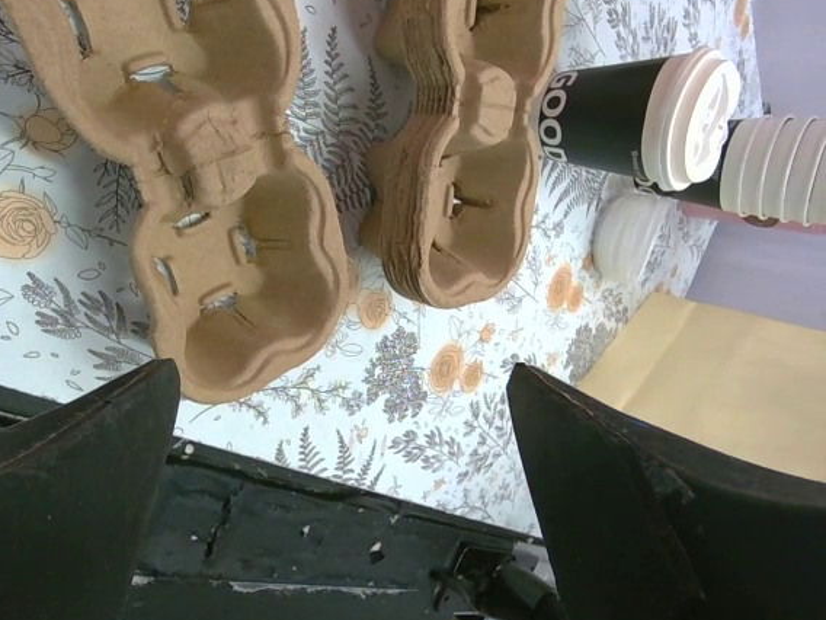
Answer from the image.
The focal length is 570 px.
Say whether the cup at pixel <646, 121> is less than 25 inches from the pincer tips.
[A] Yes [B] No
[A] Yes
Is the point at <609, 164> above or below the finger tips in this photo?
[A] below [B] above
[B] above
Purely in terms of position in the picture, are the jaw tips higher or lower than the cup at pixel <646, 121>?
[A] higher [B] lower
[B] lower
